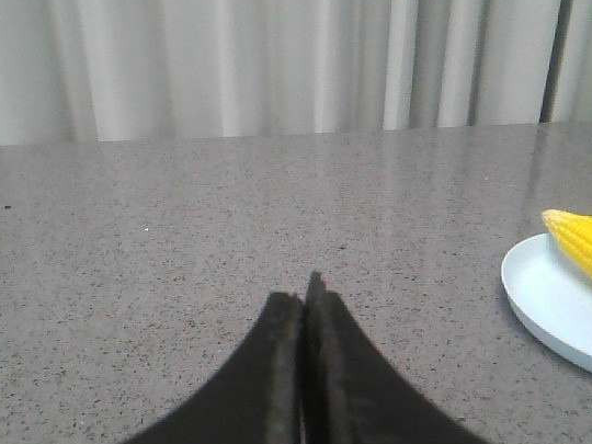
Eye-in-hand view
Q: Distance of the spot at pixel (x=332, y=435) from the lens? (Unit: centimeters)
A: It's 7.7cm away.
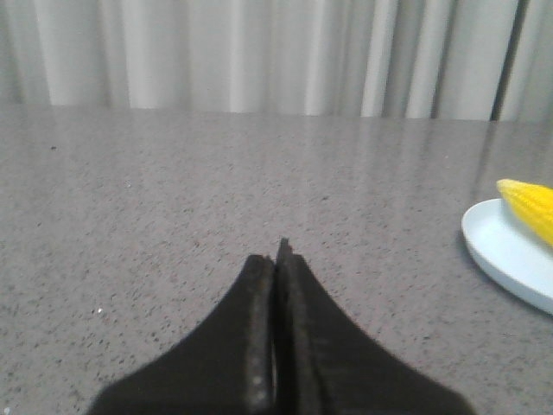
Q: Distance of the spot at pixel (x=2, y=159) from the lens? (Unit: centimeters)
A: It's 50.8cm away.
